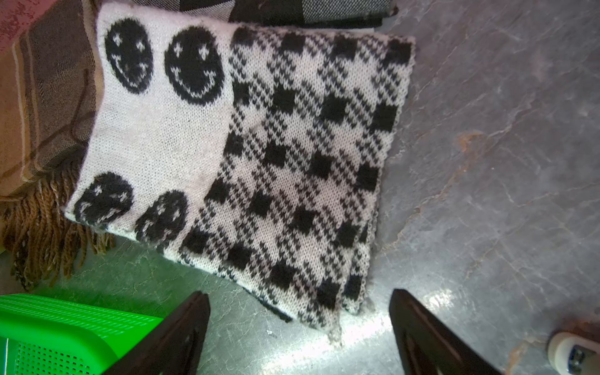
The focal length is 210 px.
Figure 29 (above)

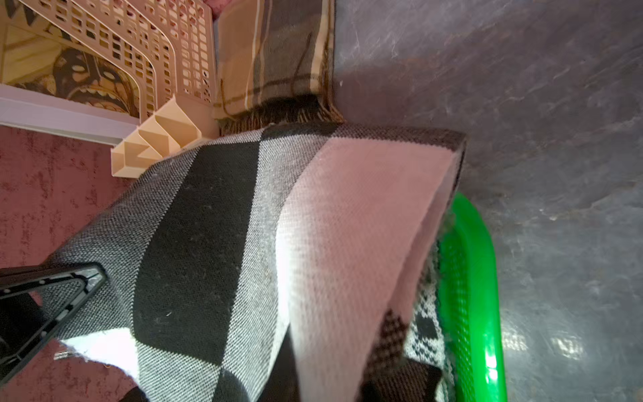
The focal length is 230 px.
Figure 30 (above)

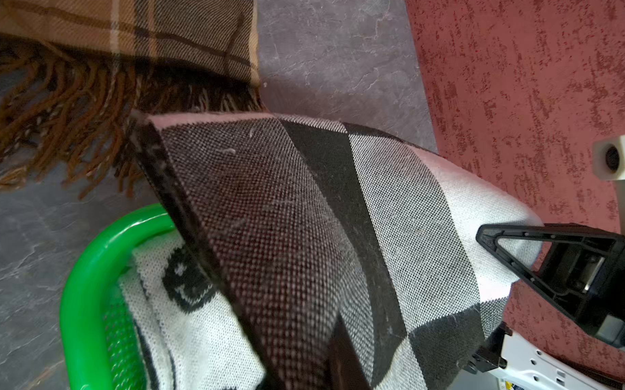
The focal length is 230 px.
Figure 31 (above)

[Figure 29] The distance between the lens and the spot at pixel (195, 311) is 84mm.
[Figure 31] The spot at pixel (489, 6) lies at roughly 506mm from the camera.
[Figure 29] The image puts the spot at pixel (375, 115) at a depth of 158mm.
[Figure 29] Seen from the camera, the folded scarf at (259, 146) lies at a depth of 181mm.
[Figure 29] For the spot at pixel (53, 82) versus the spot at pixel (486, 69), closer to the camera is the spot at pixel (486, 69).
